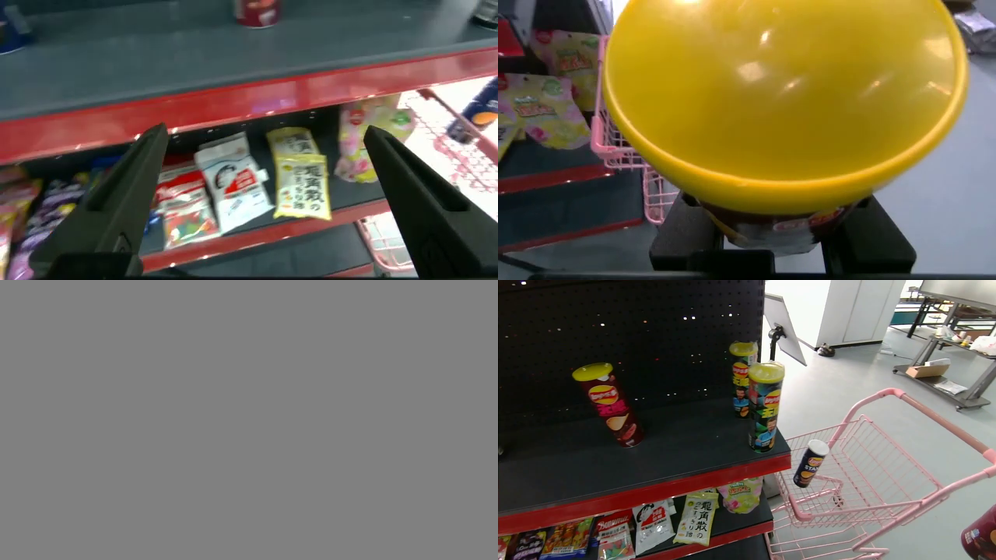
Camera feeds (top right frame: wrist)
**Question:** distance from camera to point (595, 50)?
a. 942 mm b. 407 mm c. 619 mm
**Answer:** c

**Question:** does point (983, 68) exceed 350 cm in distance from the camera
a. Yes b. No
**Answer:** b

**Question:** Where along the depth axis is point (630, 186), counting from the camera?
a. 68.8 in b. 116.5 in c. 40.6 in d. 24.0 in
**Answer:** c

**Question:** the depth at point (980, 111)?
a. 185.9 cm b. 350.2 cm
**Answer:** a

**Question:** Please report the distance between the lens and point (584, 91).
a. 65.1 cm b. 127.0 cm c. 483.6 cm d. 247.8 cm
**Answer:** a

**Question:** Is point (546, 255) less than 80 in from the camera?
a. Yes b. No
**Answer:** a

